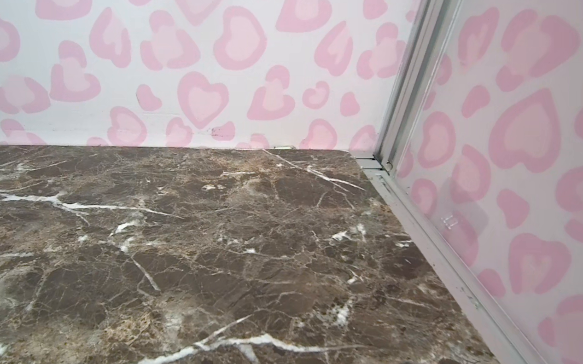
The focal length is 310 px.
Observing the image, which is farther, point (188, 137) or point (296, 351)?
point (188, 137)

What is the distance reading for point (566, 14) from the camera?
1.067ft

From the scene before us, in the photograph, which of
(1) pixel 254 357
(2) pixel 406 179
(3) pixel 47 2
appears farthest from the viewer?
(2) pixel 406 179

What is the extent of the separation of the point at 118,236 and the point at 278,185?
7.67 inches

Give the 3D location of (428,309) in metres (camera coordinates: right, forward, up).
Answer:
(0.109, 0.270, -0.099)

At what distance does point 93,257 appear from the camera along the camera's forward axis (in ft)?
0.81

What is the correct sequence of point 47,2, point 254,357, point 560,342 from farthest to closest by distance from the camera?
point 47,2 → point 560,342 → point 254,357

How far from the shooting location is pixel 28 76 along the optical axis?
1.241 ft

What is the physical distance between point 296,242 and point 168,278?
128 millimetres

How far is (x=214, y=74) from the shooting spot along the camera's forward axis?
17.20 inches

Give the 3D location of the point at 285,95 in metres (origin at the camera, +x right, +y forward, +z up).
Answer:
(-0.013, 0.473, 0.119)

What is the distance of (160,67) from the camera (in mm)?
416

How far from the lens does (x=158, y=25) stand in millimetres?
393

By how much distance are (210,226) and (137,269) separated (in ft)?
0.28

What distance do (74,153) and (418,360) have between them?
1.441 ft

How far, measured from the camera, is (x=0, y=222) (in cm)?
26.0

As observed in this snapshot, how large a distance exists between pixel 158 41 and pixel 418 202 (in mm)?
420

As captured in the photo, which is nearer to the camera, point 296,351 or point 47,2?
point 296,351

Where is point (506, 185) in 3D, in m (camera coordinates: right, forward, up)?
(0.219, 0.364, -0.005)

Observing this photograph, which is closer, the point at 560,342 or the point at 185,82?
the point at 560,342

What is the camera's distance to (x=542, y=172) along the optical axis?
33.3 cm

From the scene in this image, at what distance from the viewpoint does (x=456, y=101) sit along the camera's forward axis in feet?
1.42

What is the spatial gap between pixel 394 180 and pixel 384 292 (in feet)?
0.85
